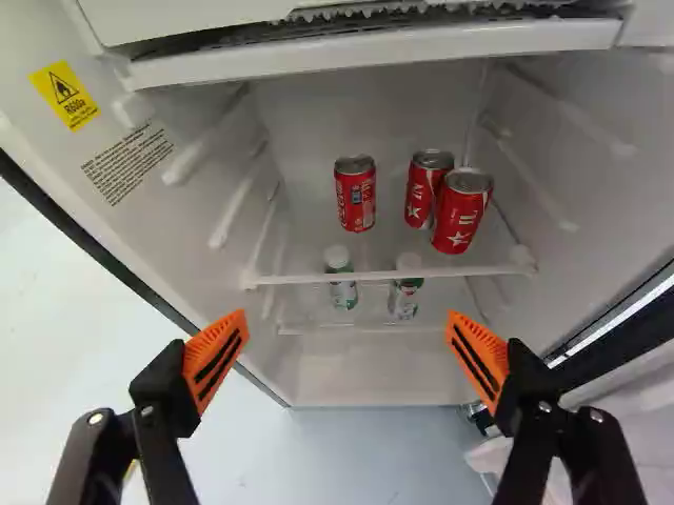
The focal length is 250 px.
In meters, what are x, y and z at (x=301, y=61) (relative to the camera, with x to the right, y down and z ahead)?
(-0.032, -0.140, 0.170)

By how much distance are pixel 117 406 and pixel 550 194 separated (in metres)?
0.99

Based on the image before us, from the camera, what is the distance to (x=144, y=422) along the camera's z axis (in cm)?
9.7

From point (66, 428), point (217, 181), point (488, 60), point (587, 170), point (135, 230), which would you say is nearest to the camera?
point (135, 230)

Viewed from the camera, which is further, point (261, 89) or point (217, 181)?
point (261, 89)

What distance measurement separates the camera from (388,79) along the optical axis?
1.311 feet

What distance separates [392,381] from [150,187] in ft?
1.95

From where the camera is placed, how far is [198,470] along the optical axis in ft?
1.71

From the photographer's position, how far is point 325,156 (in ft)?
1.62

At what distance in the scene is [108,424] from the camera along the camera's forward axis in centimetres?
9.7

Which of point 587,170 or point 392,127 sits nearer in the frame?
point 587,170

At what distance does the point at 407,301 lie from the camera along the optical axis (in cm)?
43.7

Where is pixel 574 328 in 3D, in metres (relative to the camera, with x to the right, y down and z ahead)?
(0.252, 0.071, 0.277)

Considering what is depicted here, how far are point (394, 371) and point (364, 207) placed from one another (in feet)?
1.45

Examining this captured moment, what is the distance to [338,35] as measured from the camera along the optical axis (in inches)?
6.37

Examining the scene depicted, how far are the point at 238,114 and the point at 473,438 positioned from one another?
0.74 metres

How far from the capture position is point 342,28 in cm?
16.3
